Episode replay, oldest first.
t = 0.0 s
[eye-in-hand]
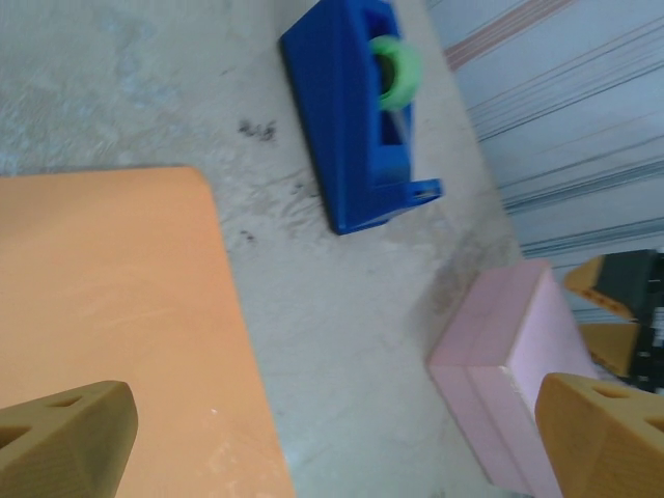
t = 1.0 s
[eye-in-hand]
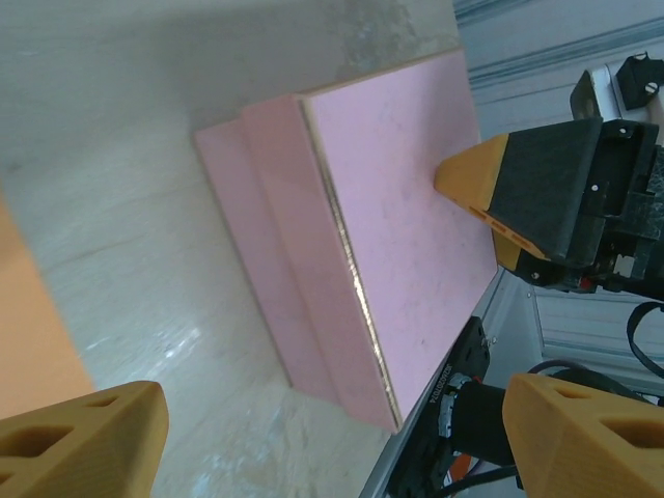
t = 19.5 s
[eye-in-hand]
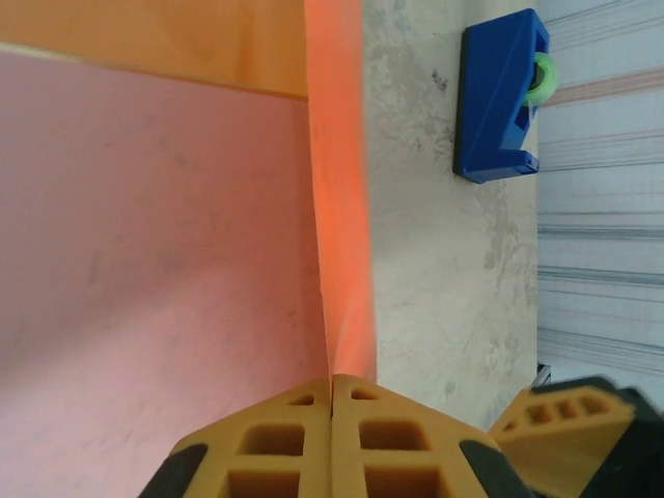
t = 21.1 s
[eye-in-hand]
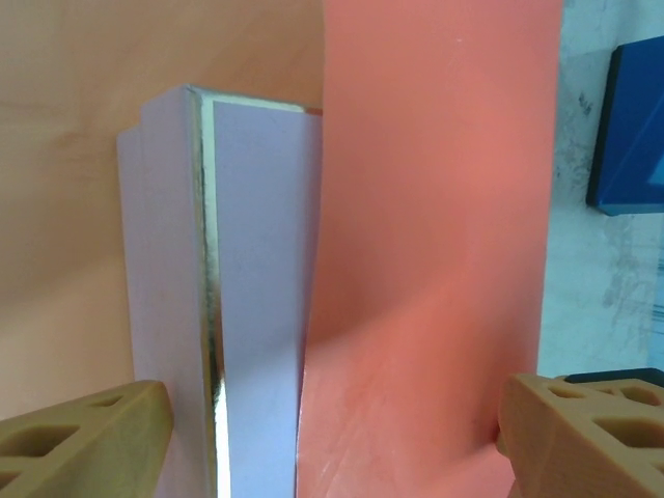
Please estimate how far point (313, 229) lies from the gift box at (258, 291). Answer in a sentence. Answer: The gift box at (258, 291) lies at a distance from point (313, 229) of about 2.0 cm.
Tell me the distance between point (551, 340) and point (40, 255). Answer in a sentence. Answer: The real-world distance between point (551, 340) and point (40, 255) is approximately 38.2 cm.
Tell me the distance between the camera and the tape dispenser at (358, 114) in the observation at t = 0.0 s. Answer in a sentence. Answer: The range from the camera to the tape dispenser at (358, 114) in the observation at t = 0.0 s is 26.0 cm.
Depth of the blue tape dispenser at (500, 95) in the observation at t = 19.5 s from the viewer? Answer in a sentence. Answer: The distance from the camera to the blue tape dispenser at (500, 95) in the observation at t = 19.5 s comes out to 38.0 cm.
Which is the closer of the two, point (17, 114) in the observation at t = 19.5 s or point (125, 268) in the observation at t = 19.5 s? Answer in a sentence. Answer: Between point (17, 114) in the observation at t = 19.5 s and point (125, 268) in the observation at t = 19.5 s, the one closer to the camera is point (17, 114) in the observation at t = 19.5 s.
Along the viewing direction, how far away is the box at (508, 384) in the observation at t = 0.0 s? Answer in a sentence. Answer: Looking through the camera, the box at (508, 384) in the observation at t = 0.0 s is about 29.3 cm away.
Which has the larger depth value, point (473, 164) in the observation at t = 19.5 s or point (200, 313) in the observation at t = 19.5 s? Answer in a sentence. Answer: Out of point (473, 164) in the observation at t = 19.5 s and point (200, 313) in the observation at t = 19.5 s, the one further from the camera is point (473, 164) in the observation at t = 19.5 s.
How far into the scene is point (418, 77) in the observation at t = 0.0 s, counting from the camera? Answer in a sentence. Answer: The distance from the camera to point (418, 77) in the observation at t = 0.0 s comes out to 27.0 cm.
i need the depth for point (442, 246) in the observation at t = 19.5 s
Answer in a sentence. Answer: Point (442, 246) in the observation at t = 19.5 s lies at roughly 39.8 cm from the camera.
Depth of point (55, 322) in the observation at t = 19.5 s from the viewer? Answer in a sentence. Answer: Along the camera's viewing axis, point (55, 322) in the observation at t = 19.5 s is 15.8 cm out.
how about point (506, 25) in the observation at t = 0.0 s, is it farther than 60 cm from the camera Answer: no
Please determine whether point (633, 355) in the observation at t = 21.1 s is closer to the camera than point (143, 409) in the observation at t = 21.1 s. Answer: no
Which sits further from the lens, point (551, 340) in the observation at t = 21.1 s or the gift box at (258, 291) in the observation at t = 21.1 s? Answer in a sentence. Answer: When the gift box at (258, 291) in the observation at t = 21.1 s and point (551, 340) in the observation at t = 21.1 s are compared by camera distance, the farther is point (551, 340) in the observation at t = 21.1 s.
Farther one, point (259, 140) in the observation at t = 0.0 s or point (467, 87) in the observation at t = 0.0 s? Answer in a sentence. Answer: Between point (467, 87) in the observation at t = 0.0 s and point (259, 140) in the observation at t = 0.0 s, the one that lies farther from the camera is point (467, 87) in the observation at t = 0.0 s.
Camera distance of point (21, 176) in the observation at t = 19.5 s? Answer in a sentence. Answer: The distance between the lens and point (21, 176) in the observation at t = 19.5 s is 14.7 cm.
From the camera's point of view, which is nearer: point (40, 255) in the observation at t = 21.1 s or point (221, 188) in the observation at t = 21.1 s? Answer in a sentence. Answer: Looking at point (40, 255) in the observation at t = 21.1 s and point (221, 188) in the observation at t = 21.1 s, what sits nearer the lens is point (221, 188) in the observation at t = 21.1 s.
